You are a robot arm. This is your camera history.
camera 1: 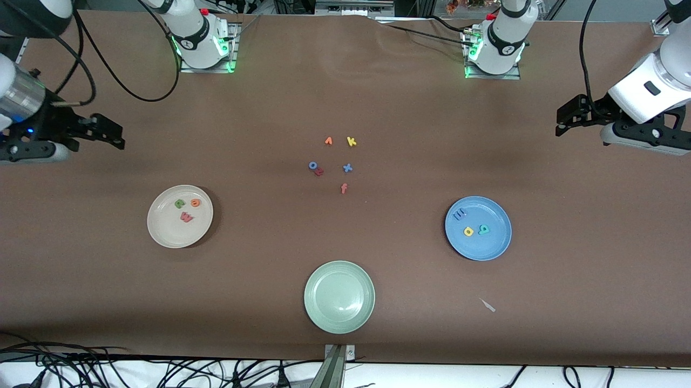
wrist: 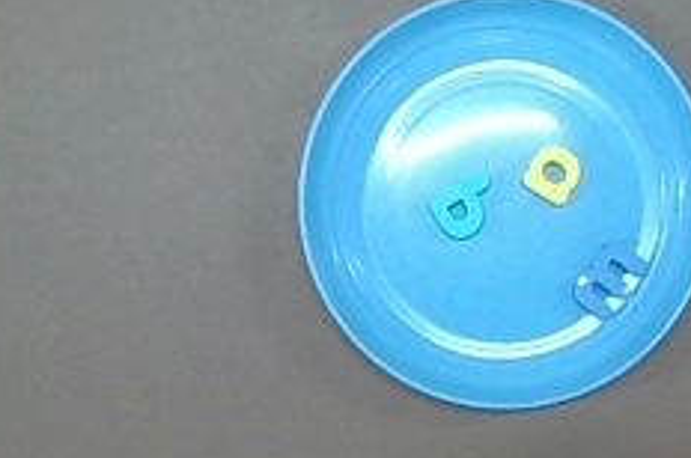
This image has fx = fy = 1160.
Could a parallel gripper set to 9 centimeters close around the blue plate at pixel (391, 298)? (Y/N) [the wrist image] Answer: N
